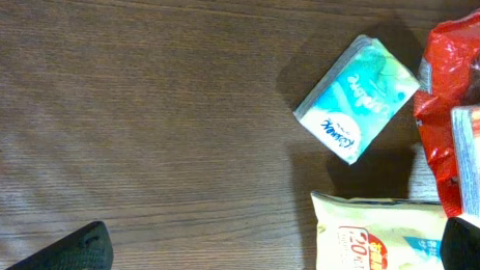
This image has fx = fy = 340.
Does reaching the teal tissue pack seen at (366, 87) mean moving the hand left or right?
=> right
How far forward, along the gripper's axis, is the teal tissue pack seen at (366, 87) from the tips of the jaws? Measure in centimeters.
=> 14.2
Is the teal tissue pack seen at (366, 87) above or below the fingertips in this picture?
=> above
